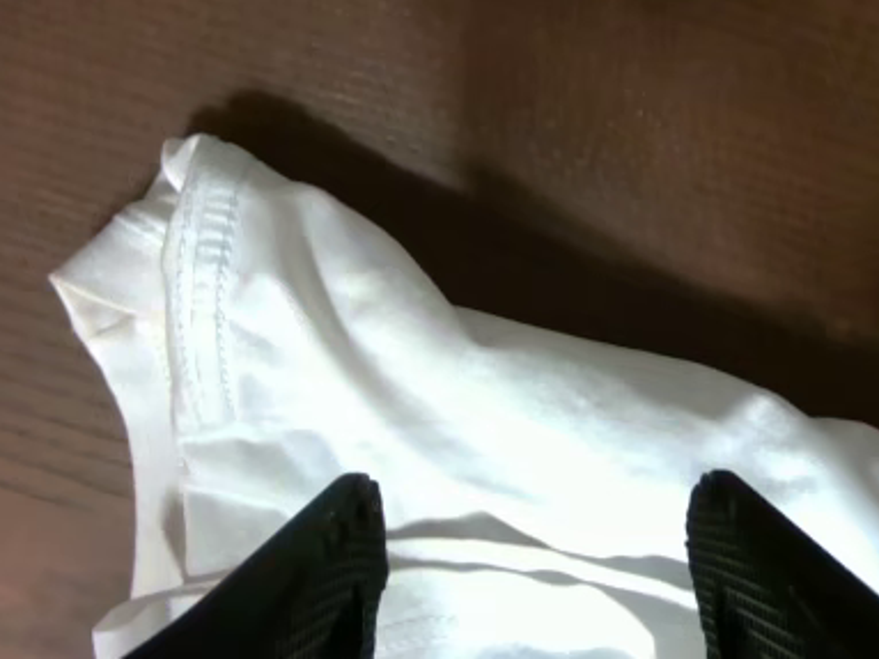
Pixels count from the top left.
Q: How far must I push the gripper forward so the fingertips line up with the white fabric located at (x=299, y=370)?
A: about 6.9 cm
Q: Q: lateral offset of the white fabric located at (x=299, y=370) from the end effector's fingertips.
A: 5.4 cm left
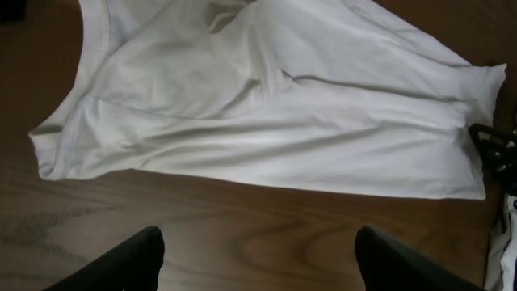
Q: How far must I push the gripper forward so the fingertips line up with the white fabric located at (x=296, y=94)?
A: about 25.7 cm
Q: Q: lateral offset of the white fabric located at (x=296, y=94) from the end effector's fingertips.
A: 4.5 cm right
